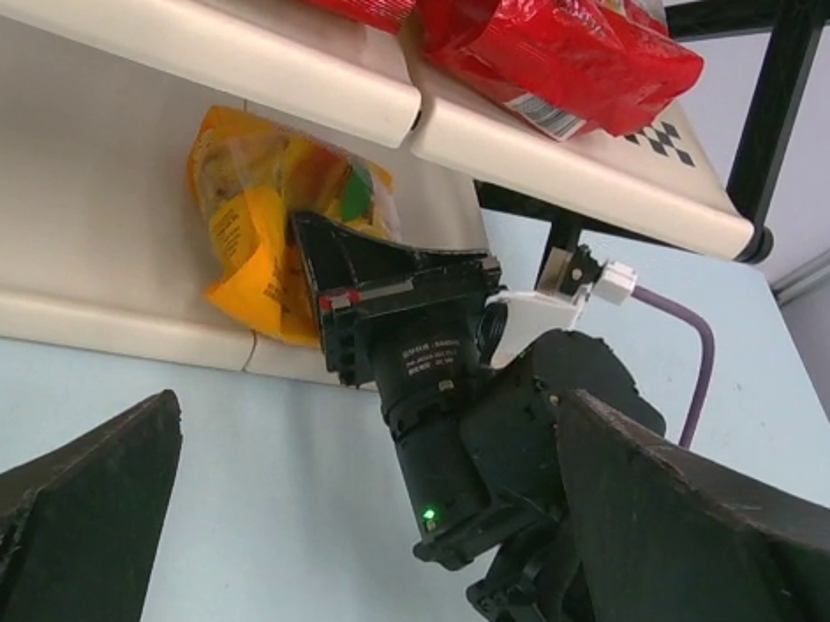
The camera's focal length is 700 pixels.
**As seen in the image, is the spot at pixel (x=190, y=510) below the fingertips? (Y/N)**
Y

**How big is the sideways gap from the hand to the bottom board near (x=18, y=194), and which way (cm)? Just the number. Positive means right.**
-18.5

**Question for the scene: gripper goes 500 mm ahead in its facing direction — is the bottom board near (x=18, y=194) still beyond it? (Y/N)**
N

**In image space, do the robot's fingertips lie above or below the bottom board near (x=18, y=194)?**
below

